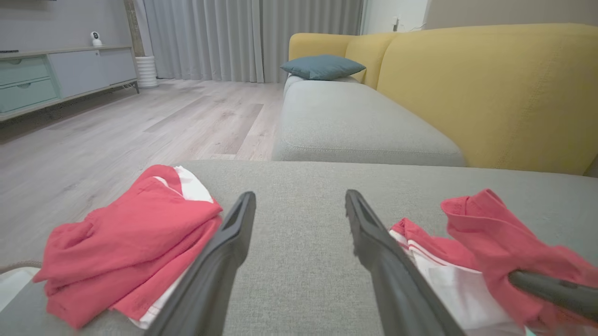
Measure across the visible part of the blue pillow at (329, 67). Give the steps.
Physical span ≈ 65.8 cm
Endpoints: (280, 67), (365, 67)
Apparent span = 365 − 280 = 85 px
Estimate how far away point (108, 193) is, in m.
0.946
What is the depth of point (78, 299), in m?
0.183
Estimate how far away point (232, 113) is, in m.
2.013
